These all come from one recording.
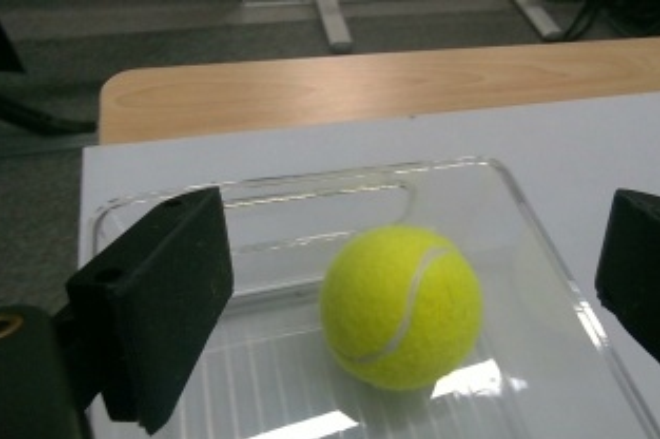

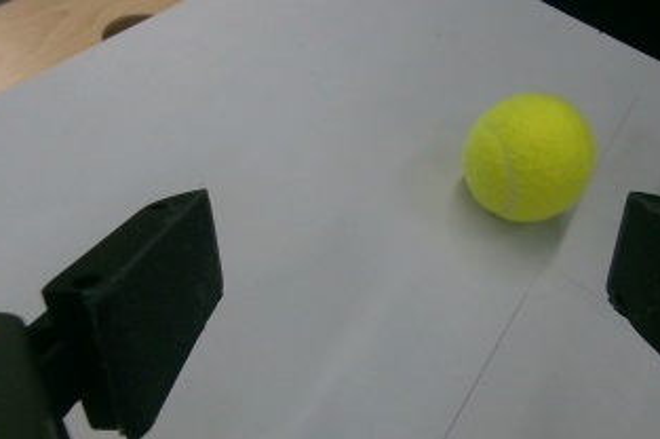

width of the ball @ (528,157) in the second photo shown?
6.4 centimeters
